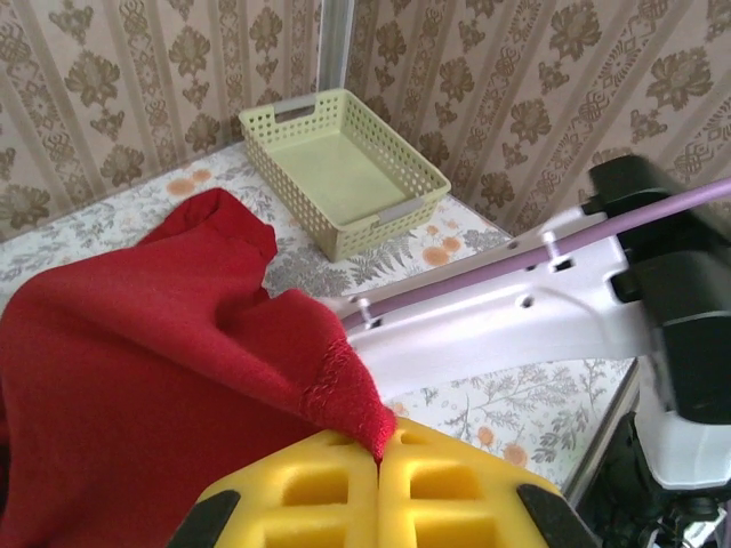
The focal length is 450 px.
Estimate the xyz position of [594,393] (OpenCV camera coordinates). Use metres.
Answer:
(0.293, 0.155, 0.576)

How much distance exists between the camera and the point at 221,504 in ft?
0.198

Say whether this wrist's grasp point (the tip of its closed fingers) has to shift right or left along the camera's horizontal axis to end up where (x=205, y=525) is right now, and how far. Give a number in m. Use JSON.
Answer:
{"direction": "left", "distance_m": 0.023}

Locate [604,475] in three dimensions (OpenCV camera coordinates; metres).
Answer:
(0.263, 0.225, 0.493)

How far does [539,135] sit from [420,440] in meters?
0.683

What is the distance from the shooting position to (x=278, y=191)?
2.275 ft

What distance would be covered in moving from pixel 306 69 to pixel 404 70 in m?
0.195

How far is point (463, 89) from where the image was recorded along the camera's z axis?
0.716m

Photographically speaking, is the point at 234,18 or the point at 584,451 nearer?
the point at 584,451

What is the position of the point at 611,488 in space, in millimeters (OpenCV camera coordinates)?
(265, 233, 481)

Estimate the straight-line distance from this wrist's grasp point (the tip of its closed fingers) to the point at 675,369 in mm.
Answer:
154

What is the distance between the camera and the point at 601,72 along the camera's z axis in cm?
57.0

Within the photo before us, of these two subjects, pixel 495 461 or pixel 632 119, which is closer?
pixel 495 461

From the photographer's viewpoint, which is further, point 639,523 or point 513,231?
point 513,231

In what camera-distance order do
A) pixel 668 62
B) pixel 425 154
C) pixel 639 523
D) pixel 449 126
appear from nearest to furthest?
pixel 639 523 < pixel 668 62 < pixel 449 126 < pixel 425 154

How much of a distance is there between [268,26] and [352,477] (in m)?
0.796

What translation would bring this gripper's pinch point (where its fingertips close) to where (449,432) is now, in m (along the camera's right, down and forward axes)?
(0.091, 0.147, 0.419)

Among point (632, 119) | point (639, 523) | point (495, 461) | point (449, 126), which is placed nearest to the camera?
point (495, 461)

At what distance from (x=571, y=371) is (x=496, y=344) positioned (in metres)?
0.436

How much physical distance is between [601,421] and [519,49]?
51.3 cm

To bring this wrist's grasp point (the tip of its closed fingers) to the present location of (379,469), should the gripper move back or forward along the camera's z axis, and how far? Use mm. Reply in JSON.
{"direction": "back", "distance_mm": 25}

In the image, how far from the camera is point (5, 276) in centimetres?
54.5

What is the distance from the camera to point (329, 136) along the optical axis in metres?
0.825

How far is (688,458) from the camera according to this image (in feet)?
1.129

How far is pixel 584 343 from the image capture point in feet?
0.671

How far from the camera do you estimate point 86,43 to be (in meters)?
0.533

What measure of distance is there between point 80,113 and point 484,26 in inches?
22.37
